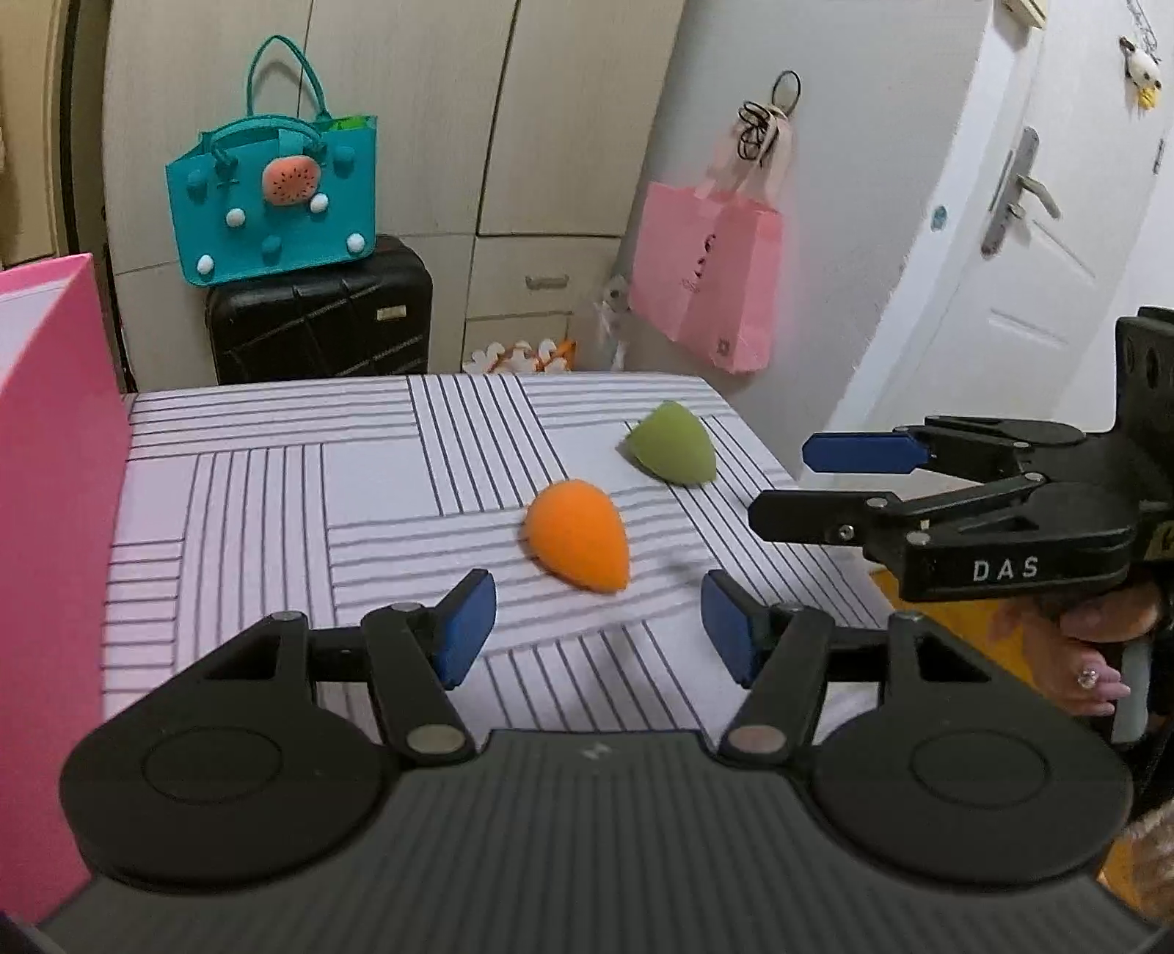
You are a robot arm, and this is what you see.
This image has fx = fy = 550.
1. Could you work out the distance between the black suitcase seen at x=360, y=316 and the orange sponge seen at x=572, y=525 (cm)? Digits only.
63.3
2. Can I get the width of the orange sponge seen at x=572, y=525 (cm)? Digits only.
3.9
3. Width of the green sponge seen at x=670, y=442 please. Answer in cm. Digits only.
4.8
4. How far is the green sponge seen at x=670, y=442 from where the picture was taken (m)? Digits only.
0.285
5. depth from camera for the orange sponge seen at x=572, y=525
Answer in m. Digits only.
0.219
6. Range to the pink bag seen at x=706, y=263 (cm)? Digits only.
81.1
